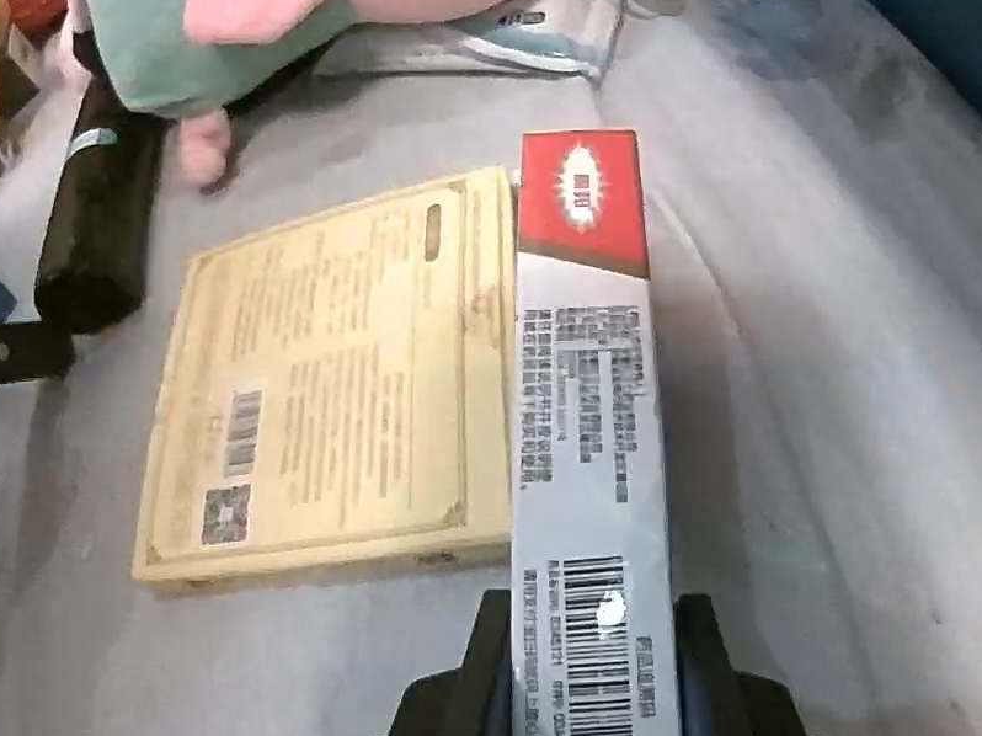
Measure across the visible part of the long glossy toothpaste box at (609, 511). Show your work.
Real size: about 2.3 cm
Endpoints: (513, 518), (666, 508)
Size in the image = sqrt((666 - 513)^2 + (518 - 508)^2) = 153 px
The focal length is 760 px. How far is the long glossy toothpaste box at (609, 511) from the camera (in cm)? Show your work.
Distance = focal length * real size / size in the image = 760 * 2.3 / 153 = 11.4 cm
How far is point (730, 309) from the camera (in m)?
0.169
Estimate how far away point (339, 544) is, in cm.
15.4
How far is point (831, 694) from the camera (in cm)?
13.0
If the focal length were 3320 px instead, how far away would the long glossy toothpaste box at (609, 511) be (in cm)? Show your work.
Distance = focal length * real size / size in the image = 3320 * 2.3 / 153 = 49.9 cm
